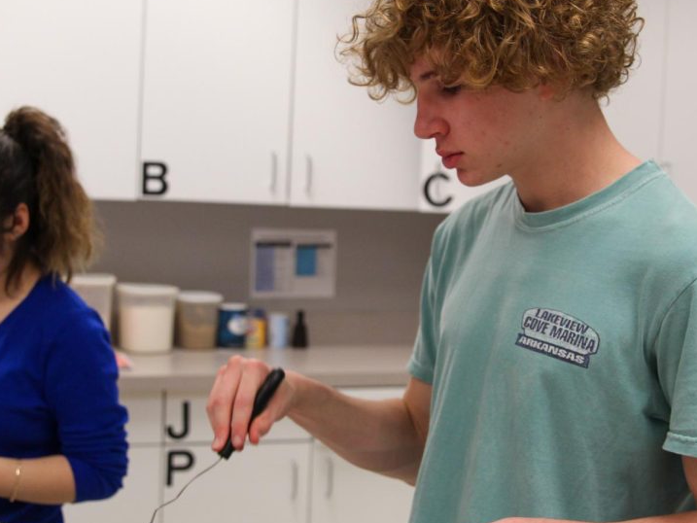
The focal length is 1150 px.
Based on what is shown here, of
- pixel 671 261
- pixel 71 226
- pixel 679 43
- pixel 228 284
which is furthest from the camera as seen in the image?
pixel 228 284

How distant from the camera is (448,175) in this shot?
369 centimetres

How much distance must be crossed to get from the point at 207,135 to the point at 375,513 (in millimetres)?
1235

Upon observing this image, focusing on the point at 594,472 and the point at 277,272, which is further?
the point at 277,272

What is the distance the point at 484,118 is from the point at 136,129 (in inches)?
89.2

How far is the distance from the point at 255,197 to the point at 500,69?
7.74 ft

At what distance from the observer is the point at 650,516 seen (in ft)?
4.09

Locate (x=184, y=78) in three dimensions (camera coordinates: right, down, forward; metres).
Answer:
(-0.49, -0.54, 3.44)

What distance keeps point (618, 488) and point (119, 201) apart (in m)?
2.75

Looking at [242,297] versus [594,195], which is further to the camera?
[242,297]

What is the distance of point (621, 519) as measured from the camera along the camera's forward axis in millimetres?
1251

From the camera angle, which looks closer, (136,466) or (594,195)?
(594,195)

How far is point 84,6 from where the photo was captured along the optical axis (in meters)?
3.32

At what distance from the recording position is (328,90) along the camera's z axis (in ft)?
11.8

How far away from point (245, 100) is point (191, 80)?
6.7 inches

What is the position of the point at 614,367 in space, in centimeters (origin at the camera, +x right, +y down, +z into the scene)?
(28, 11, 122)

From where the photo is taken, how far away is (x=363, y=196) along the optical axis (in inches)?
144

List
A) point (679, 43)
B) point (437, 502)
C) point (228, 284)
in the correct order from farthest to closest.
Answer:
point (228, 284) → point (679, 43) → point (437, 502)

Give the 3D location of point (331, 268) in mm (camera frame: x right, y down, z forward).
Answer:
(-61, 26, 4060)

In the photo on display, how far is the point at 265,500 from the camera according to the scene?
10.8 ft

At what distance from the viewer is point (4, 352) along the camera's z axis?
177cm

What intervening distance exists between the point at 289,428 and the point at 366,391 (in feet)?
0.91

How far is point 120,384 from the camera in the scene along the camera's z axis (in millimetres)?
3165
